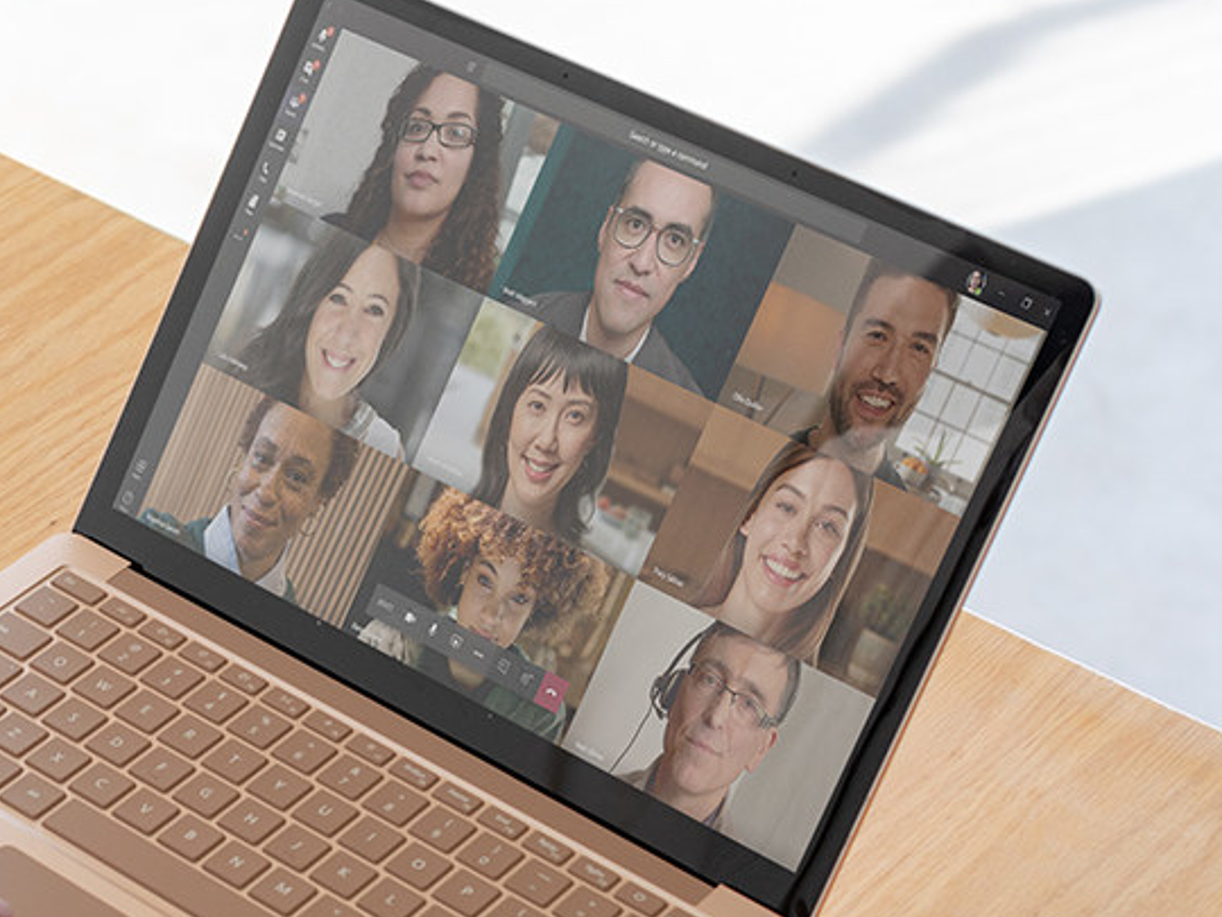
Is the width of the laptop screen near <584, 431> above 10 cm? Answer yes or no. yes
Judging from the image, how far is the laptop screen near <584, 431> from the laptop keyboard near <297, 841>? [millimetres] 154 mm
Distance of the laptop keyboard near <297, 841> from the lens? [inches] 46.6 in
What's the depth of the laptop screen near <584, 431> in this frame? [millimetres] 1186 mm
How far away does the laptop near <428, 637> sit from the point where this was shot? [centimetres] 121.7 cm
